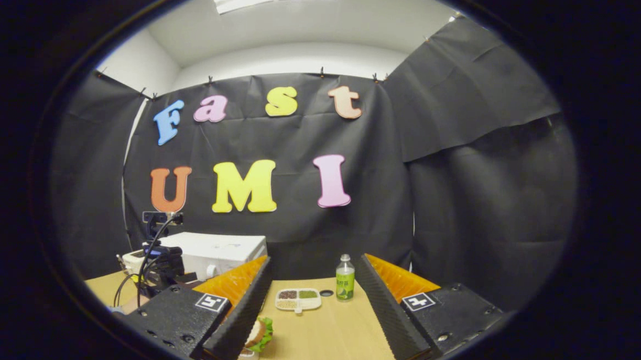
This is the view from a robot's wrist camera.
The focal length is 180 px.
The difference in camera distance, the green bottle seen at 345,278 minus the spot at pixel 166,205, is -9.7 in.
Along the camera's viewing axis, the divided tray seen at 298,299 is 19.3 in out.
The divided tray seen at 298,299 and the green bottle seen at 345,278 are 7.9 in apart.
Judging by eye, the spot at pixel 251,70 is 41.3 in from the camera.
